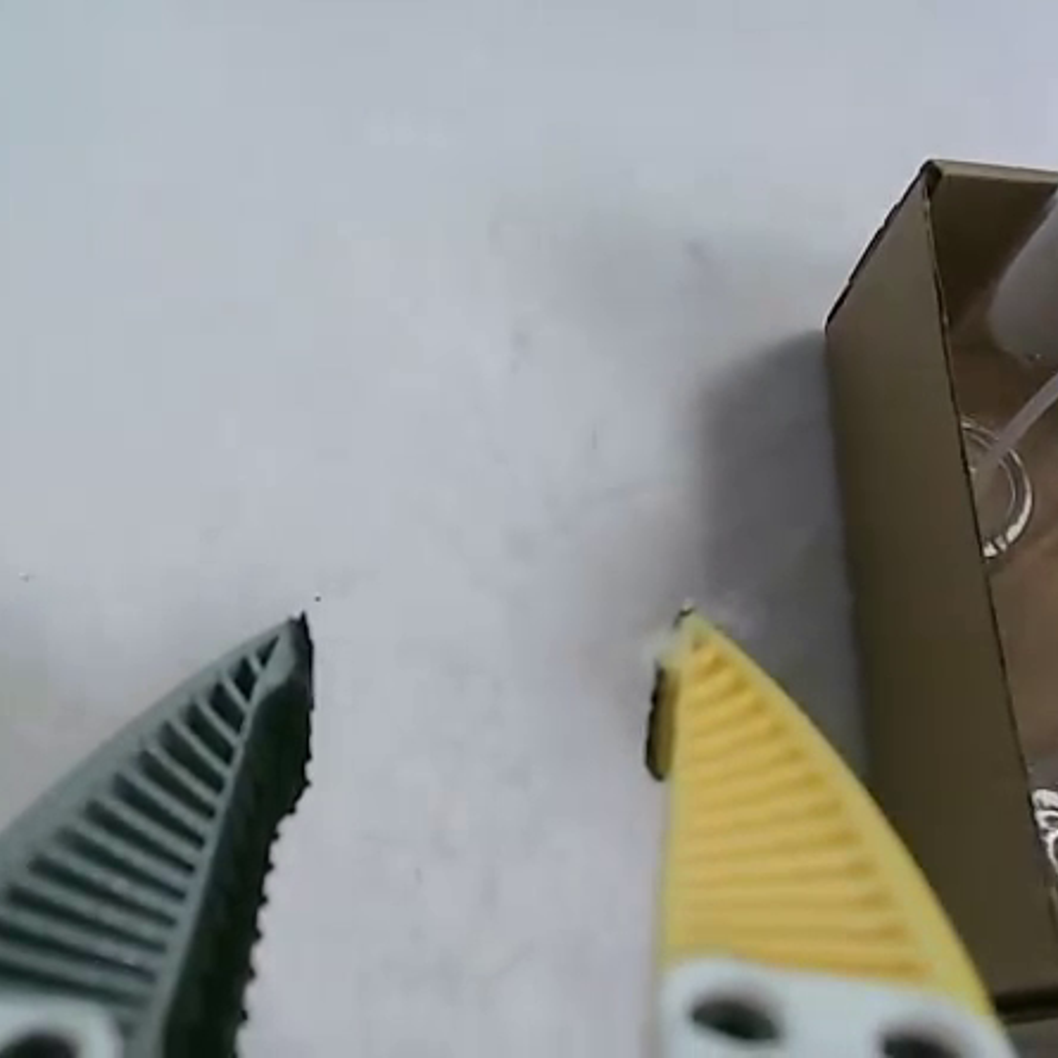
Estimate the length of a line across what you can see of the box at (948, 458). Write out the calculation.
True span ≈ 14.9 cm
Opposite edges: (937, 162), (967, 941)
Span in pixels = √((967 − 937)² + (941 − 162)²) = 780 px
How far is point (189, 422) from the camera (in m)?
0.245
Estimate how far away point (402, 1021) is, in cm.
18.3
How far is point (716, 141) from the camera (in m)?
0.311
